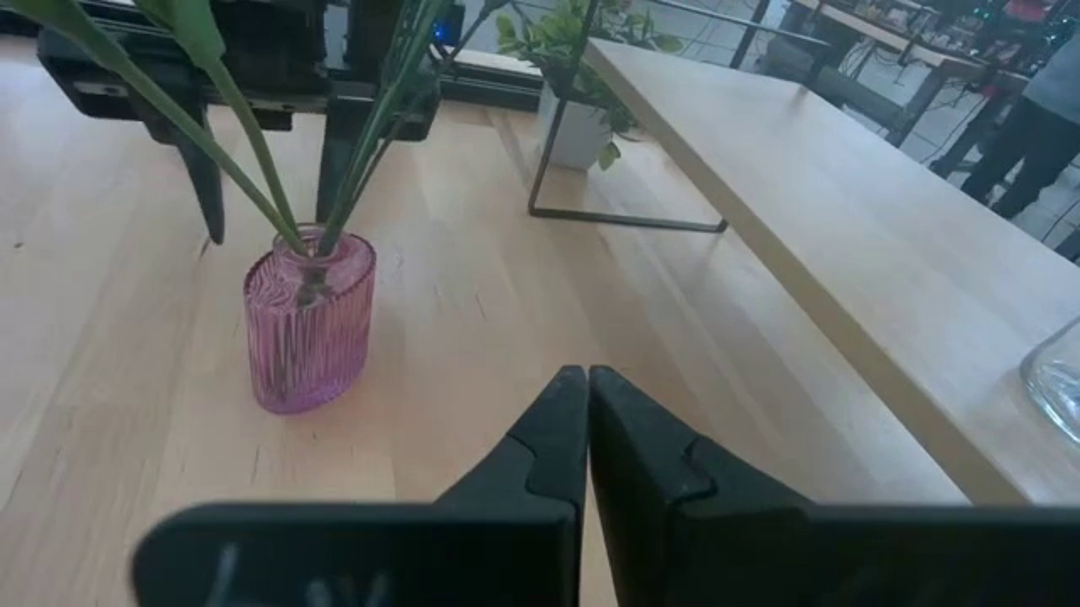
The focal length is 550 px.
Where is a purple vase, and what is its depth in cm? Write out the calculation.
Position in the image: (306, 294)
Opposite edges: (248, 323), (368, 323)
Apparent size = 368 − 248 = 120 px
Actual size ≈ 5.3 cm
Distance from the camera = focal length × actual size / apparent size = 550 × 5.3 / 120 = 24.3 cm
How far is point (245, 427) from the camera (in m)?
0.250
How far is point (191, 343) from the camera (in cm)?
27.6
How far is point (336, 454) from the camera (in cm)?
25.1
